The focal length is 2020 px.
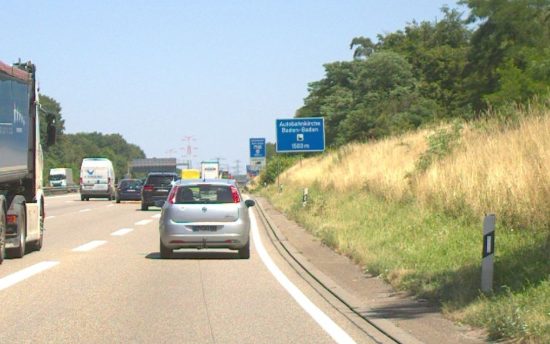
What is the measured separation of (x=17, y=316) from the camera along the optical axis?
2110 centimetres

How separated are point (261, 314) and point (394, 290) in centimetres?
450

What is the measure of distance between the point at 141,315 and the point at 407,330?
117 inches

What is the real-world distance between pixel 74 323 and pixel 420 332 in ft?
11.4

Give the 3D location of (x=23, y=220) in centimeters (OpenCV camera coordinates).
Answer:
(-443, 85, 3543)

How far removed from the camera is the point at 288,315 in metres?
22.2

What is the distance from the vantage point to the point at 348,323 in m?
20.9

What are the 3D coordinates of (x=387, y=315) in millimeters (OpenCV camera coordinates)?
(1224, 1560, 22118)

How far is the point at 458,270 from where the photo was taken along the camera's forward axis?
26.7m

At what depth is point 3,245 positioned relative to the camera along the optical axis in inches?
1260

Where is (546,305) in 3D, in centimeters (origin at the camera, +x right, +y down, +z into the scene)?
(266, 130, 2003)

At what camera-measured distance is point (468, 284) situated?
78.8 feet

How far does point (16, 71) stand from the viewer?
3302 cm

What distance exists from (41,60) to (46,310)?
17.6 meters

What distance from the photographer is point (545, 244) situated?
86.3 ft

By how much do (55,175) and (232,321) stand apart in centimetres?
1937

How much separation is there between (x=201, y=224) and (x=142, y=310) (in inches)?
518

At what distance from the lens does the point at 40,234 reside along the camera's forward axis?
123ft
